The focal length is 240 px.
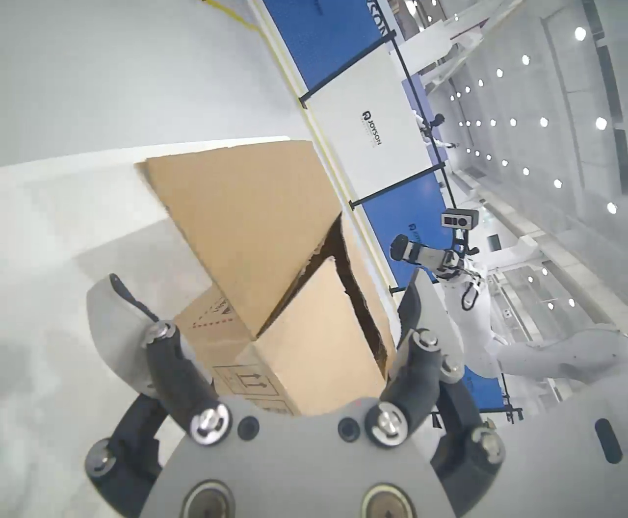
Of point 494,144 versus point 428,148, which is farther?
point 494,144

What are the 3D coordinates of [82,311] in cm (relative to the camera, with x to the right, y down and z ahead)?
(-19.5, 4.3, 20.0)

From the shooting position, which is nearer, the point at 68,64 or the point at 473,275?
the point at 473,275

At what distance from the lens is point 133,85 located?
0.97 meters

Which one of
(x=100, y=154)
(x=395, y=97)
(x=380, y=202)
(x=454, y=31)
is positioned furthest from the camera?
(x=454, y=31)

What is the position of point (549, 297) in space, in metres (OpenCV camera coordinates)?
(5.427, 0.742, 4.750)

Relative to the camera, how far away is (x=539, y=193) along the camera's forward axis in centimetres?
528.8

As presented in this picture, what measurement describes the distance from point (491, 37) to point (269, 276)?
8.44 metres

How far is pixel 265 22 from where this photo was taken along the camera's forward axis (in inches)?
99.95

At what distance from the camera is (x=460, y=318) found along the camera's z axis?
579mm

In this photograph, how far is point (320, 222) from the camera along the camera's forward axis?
290mm

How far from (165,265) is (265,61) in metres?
2.90

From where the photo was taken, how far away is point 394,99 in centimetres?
244.2

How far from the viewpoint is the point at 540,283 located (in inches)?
195.96

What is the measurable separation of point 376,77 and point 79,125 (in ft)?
8.97

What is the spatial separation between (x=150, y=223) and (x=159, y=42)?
157.1cm

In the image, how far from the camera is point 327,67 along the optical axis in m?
2.54

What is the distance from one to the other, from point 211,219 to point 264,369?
0.344ft

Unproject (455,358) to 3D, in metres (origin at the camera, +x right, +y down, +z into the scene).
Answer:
(0.057, 0.035, 0.083)

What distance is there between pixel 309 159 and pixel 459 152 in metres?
8.04

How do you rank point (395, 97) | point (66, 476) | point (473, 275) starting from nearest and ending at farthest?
point (66, 476) < point (473, 275) < point (395, 97)

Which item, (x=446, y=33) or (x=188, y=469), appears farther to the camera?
(x=446, y=33)

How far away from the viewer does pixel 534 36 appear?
3.87 meters
